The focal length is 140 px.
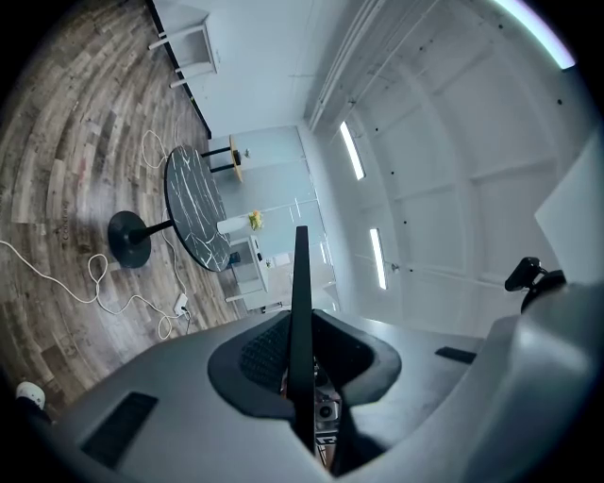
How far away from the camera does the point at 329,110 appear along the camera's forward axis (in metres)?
3.080

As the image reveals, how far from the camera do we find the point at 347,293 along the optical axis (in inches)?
150.38

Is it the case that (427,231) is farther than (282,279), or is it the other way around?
(282,279)

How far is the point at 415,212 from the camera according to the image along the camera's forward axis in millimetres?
2405

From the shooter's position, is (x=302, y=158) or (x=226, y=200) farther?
(x=302, y=158)

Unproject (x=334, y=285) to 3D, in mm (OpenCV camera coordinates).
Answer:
(915, 1220, 3762)

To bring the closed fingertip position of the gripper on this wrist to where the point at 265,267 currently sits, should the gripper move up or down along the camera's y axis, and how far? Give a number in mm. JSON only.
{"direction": "down", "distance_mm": 477}

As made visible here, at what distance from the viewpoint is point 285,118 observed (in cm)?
322.1

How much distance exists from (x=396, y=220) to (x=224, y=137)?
483.9cm

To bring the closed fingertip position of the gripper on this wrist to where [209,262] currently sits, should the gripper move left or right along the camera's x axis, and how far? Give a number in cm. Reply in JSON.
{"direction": "left", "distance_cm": 50.2}

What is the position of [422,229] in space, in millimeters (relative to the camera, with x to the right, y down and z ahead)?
(2429, -230, 2351)

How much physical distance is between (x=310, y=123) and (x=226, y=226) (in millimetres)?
3990

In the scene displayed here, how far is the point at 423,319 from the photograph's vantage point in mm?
2510

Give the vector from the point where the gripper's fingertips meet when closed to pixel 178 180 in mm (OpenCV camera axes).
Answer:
(-580, -337, 405)

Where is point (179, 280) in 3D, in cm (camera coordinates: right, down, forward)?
(-130.7, 42.7, 123.1)

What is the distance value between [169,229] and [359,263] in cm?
415.3

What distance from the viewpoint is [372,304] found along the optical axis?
3989 millimetres

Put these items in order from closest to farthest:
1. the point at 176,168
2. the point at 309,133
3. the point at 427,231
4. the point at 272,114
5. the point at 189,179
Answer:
the point at 176,168 → the point at 189,179 → the point at 427,231 → the point at 272,114 → the point at 309,133

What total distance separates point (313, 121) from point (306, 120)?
24.27 inches

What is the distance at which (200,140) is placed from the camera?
94.92 inches

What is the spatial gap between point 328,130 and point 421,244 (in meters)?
3.965

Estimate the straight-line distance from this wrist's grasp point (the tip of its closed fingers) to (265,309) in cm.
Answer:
387.3

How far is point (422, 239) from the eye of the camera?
7.826 ft

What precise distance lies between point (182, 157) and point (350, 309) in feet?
15.220

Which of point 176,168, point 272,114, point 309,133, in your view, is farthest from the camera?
point 309,133

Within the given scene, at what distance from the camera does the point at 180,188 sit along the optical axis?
529mm

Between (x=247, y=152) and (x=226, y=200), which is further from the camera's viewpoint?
(x=226, y=200)
